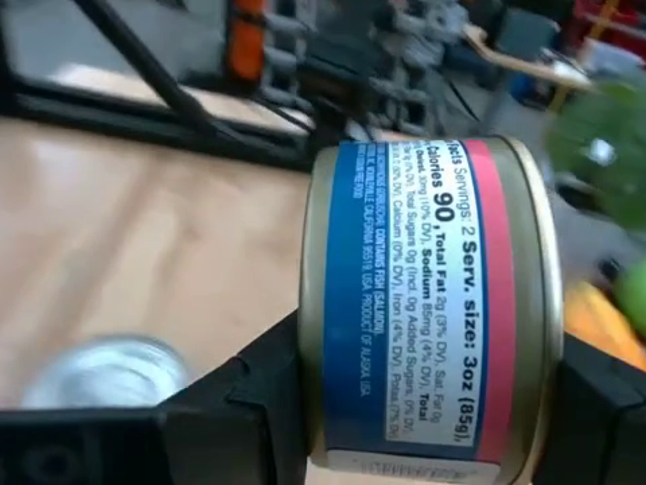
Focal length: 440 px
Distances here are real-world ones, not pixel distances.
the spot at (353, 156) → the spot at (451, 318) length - 4 cm
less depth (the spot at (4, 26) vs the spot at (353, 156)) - the spot at (353, 156)
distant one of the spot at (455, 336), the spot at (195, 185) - the spot at (195, 185)
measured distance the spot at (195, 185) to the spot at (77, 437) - 47 cm
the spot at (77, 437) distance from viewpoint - 4 cm
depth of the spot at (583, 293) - 36 cm
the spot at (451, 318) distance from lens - 7 cm
